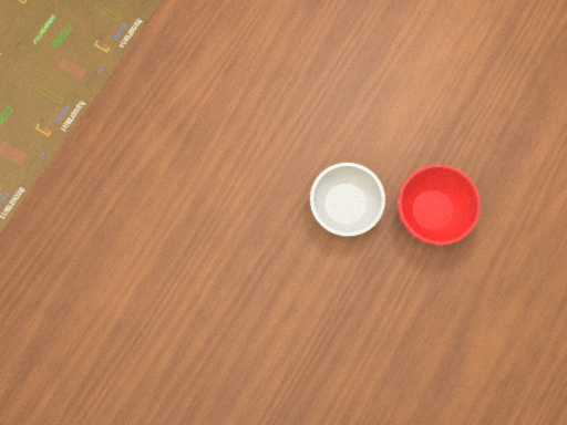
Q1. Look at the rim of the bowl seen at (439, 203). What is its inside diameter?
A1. 90 mm

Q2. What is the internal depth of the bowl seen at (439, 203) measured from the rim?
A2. 37 mm

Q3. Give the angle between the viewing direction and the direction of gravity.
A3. 11 degrees

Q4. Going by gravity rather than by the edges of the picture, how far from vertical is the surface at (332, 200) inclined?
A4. 90 degrees

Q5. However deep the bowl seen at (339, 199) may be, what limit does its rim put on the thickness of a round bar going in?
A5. 82 mm

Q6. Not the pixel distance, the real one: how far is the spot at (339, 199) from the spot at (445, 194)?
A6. 132 mm

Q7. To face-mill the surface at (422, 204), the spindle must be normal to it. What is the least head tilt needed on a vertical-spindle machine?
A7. 0 degrees

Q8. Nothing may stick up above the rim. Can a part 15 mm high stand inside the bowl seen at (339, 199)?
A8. yes

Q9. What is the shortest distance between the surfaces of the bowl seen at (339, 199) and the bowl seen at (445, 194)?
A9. 15 mm

